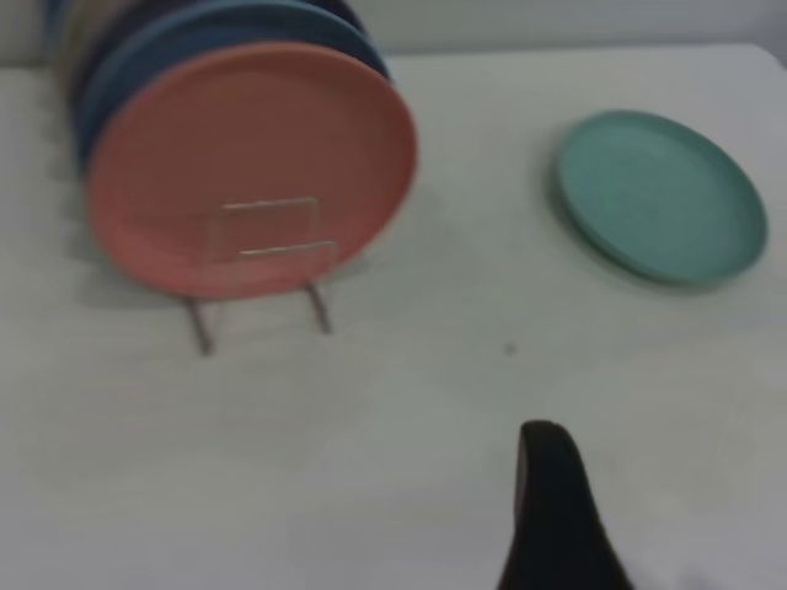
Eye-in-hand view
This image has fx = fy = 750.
Query: From the camera, how far is the green plate at 654,193? Answer in centimeters. Roughly is fine.
Result: 69 centimeters.
Query: What's the actual width across the salmon-pink plate at 261,122? Answer in centimeters. Roughly is fine.
Result: 19 centimeters.
Query: Where along the depth axis is the salmon-pink plate at 261,122, counting from the camera? Answer in centimeters. Roughly is fine.
Result: 43 centimeters.
